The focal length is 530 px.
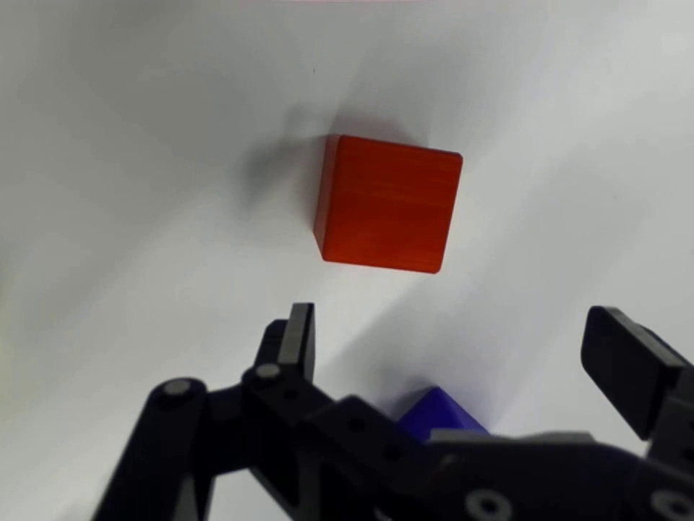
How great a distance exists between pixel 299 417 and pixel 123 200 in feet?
0.578

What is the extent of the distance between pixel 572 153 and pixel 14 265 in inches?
10.62

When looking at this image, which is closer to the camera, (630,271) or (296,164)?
(296,164)

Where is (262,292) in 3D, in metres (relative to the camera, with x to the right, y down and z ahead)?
(-0.041, 0.016, 0.261)

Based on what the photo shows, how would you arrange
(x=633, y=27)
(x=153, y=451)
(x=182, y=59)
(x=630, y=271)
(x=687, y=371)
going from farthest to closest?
(x=630, y=271)
(x=633, y=27)
(x=182, y=59)
(x=687, y=371)
(x=153, y=451)

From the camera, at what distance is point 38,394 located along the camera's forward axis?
260 millimetres

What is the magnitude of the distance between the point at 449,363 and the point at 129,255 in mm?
172

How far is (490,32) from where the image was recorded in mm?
242

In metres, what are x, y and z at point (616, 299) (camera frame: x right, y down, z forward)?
(0.150, 0.022, 0.292)

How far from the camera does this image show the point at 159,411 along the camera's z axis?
0.344ft

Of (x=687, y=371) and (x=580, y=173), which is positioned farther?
(x=580, y=173)

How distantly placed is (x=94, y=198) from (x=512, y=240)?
0.202 meters

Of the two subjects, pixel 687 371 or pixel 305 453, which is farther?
pixel 687 371

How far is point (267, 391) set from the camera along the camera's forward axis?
0.113 meters

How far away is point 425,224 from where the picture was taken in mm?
218

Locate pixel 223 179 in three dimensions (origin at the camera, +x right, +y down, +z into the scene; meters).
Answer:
(-0.056, -0.037, 0.244)

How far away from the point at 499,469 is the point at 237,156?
18.8 cm

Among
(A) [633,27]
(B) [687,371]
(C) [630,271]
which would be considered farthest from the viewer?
(C) [630,271]

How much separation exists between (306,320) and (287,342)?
0.043 ft

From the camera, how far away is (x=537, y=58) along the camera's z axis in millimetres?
249

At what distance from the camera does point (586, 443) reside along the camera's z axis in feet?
0.327

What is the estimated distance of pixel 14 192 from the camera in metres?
0.233

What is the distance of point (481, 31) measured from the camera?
242mm
